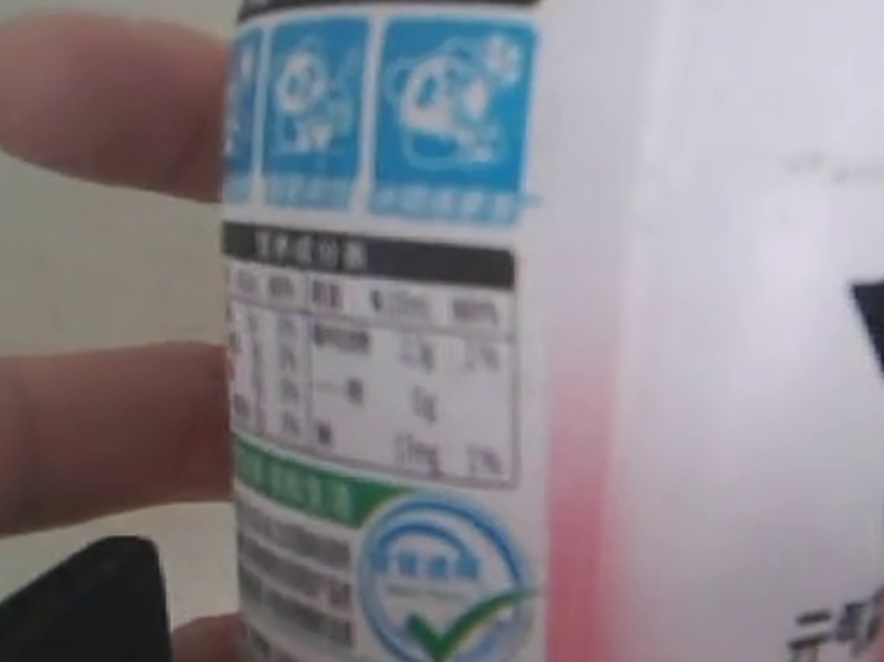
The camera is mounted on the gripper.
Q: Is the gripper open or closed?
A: It isn't clear, because no gripper jaws can be made out for certain, only fingers and a dark shape at the edge.
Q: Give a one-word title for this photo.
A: Label
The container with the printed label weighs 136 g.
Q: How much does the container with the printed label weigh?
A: The container weighs 136 g.
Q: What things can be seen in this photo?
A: A white and pink container with a printed label, some fingers, and a dark object in the lower left corner.
Q: From the hand camera, give the pink bottle at (611, 373)'s vertical offset from the gripper centerline. Answer in a sentence.
A: The up/down offset of the pink bottle at (611, 373) from the tool axis, in the gripper frame, is 4.3 centimetres up.
